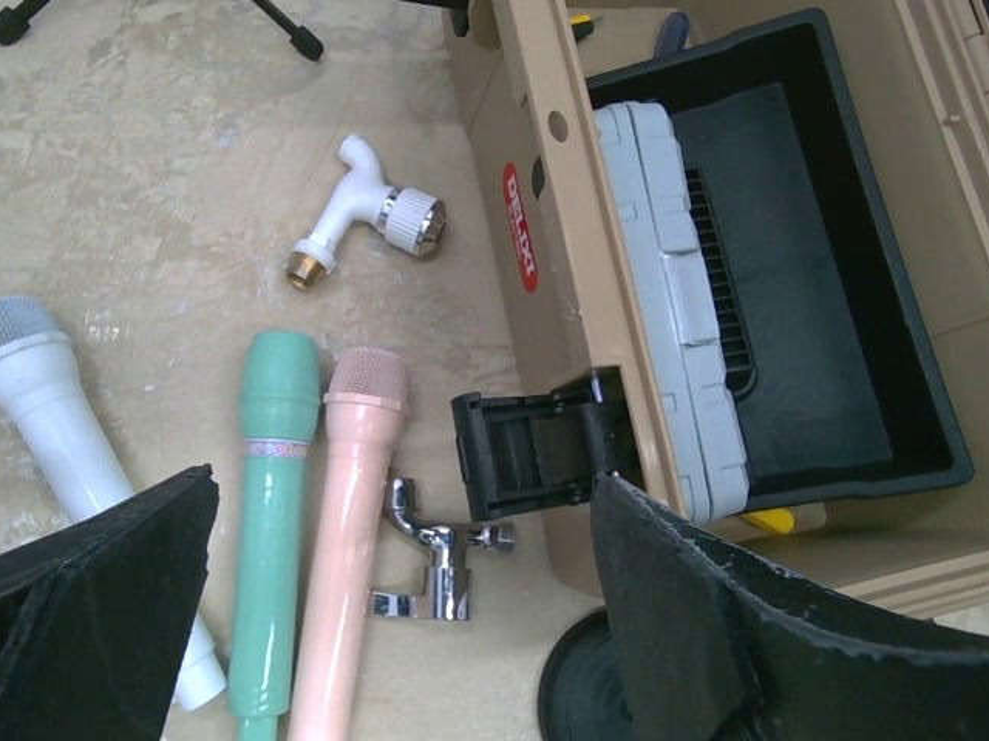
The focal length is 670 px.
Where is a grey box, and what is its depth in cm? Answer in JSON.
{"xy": [671, 294], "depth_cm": 29.2}
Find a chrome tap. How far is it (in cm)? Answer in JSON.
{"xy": [439, 556], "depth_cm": 37.6}
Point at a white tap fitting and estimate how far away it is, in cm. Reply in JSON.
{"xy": [362, 209], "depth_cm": 41.4}
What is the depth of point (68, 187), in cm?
40.0
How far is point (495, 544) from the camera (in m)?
0.392
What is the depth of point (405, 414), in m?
0.376
